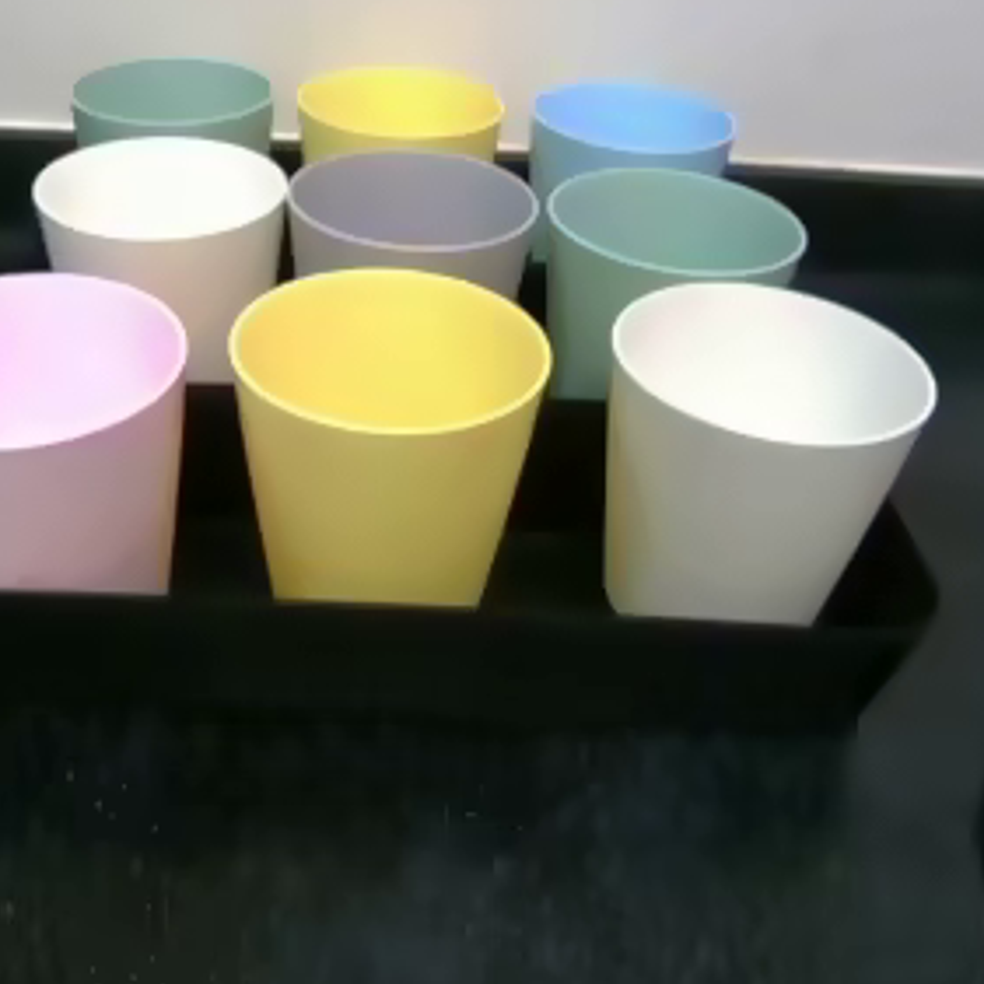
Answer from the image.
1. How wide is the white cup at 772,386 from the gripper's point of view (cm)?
6.9 cm
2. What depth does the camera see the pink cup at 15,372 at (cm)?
29.8 cm
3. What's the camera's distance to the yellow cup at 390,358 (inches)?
12.3 in
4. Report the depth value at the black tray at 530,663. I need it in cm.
28.3 cm
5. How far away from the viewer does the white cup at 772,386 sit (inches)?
12.7 in
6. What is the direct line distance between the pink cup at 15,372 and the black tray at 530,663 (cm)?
15.3 cm
